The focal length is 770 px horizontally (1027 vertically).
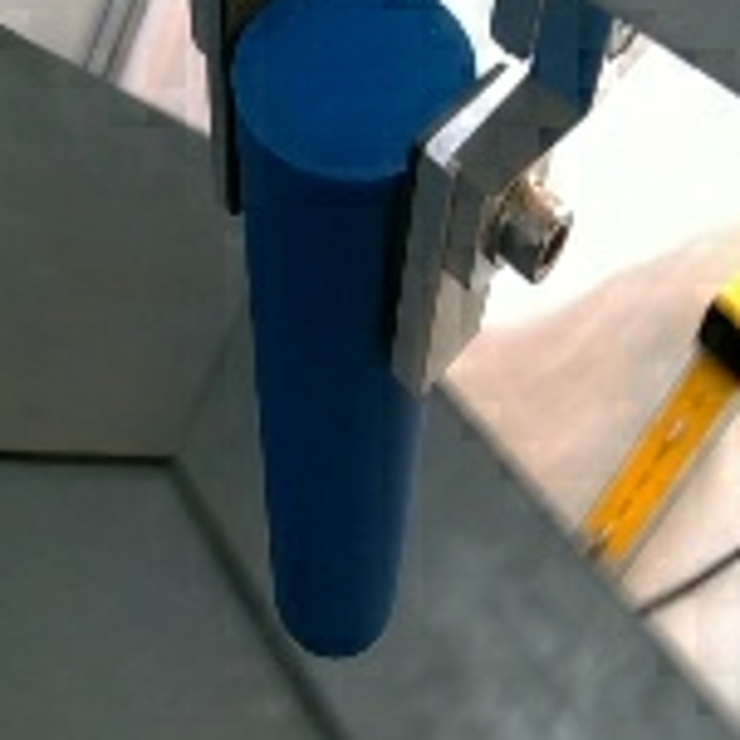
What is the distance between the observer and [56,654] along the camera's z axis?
0.39 meters

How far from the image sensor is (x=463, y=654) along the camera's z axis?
1.708 ft

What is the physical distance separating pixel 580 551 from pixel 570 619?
0.04 m

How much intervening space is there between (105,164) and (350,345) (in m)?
0.46

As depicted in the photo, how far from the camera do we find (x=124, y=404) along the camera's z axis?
0.55m

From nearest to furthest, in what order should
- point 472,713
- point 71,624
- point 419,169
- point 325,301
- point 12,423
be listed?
point 419,169 → point 325,301 → point 71,624 → point 12,423 → point 472,713

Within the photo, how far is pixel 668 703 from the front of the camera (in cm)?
51.1

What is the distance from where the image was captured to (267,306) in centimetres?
14.0

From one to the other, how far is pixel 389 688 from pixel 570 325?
0.28m

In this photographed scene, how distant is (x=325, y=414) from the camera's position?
0.496 ft

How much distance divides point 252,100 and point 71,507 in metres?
0.41

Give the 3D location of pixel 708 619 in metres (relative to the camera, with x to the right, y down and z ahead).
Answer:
(0.255, 0.143, 0.604)

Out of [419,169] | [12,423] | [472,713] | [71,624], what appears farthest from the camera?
[472,713]

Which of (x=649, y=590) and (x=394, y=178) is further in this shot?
(x=649, y=590)

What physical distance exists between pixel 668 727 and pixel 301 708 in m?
0.24

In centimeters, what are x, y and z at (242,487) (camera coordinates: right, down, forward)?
(-9.7, 6.7, 57.6)

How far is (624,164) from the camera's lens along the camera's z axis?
2.140ft

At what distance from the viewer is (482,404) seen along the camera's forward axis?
2.235ft

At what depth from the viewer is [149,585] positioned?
481mm

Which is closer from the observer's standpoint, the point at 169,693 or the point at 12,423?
the point at 169,693

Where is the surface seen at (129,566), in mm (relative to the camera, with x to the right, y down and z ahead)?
(-156, 96, 483)

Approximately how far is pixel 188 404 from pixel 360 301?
494 mm
